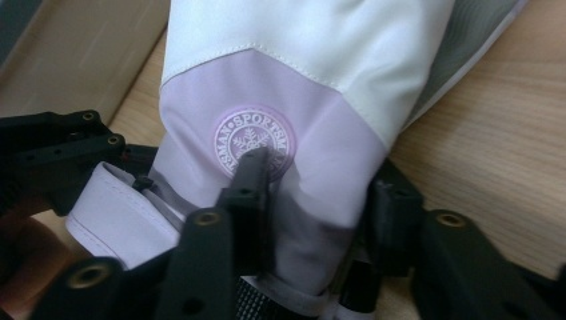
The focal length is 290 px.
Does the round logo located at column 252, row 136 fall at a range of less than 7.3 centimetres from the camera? no
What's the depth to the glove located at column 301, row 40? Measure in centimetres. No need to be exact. about 9 centimetres
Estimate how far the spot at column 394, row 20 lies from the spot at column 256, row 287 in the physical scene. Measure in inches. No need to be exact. about 3 inches
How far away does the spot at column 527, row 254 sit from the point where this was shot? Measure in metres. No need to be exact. about 0.09 metres
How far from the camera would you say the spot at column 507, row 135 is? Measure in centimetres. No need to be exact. about 10 centimetres
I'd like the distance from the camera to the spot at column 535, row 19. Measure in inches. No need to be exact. about 4 inches
